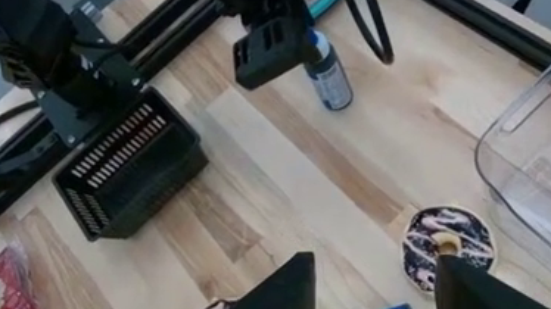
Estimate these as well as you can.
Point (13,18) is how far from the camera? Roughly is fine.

Depth: 52cm.

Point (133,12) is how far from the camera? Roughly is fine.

Depth: 74cm.

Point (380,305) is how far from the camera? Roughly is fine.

Depth: 42cm.

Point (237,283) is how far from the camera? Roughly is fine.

Depth: 48cm.

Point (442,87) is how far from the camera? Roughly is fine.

Depth: 50cm.

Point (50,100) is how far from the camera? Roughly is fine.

Depth: 67cm.

